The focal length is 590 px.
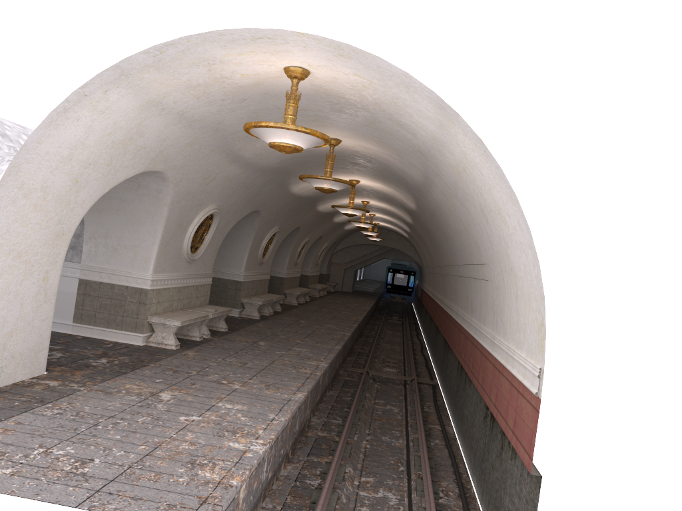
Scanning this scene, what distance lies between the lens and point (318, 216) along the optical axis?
70.1ft

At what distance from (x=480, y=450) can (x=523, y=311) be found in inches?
124

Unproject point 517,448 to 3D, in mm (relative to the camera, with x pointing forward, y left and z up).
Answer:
(5853, -1752, -1911)

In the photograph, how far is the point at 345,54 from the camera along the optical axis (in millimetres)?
5797

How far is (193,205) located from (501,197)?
6.42 meters

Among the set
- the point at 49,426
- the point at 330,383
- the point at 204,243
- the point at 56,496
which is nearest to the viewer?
the point at 56,496

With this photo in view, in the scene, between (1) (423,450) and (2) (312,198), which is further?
(2) (312,198)

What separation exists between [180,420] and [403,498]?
11.2 ft

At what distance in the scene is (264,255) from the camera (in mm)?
18022

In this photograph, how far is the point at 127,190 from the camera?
9647 mm

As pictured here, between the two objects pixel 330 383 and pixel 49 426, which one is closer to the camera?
pixel 49 426

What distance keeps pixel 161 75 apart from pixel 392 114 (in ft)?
8.95

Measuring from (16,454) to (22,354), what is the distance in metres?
2.39

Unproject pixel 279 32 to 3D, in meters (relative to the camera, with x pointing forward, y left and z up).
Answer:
(5.63, 0.59, 2.13)

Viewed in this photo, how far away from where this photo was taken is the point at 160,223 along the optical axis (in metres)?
9.98

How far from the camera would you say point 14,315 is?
21.8 ft

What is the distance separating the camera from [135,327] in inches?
399

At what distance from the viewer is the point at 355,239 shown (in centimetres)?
3445

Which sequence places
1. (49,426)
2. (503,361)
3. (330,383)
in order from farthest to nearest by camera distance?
(330,383) → (503,361) → (49,426)

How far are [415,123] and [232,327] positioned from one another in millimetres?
8407

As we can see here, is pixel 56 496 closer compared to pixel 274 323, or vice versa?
pixel 56 496

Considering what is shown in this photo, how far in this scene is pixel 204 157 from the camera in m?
9.39

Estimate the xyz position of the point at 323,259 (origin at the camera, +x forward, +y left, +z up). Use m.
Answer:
(34.02, 1.02, -0.21)
